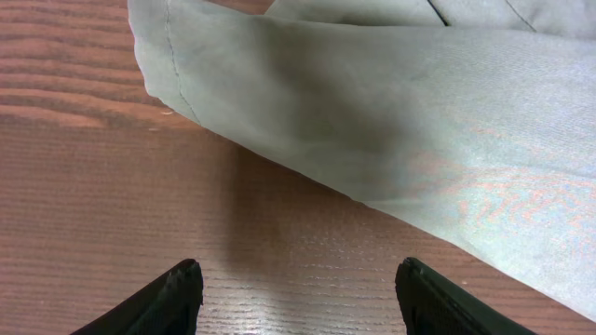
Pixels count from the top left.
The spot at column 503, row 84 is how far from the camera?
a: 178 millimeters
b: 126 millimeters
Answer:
a
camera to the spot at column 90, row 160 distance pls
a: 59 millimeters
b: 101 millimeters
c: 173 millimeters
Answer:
c
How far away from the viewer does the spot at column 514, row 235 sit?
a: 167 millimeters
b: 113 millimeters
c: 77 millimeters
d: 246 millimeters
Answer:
a
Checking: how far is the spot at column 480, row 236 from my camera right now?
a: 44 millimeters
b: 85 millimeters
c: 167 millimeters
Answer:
c
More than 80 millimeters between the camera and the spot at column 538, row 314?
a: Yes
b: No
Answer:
a
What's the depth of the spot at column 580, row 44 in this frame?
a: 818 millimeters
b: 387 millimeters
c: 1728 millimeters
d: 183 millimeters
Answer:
d
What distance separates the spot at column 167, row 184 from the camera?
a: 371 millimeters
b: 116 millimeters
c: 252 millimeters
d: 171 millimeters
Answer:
d
